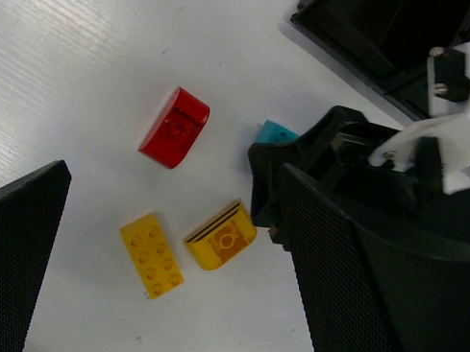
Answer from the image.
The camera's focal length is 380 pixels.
Is the gripper's aim off the red curved brick @ 175,128 by no more than 5 centimeters?

No.

How far forward along the gripper's pointing direction does the red curved brick @ 175,128 sit relative to the gripper's fingertips? Tell me briefly.

That'd be 11 centimeters.

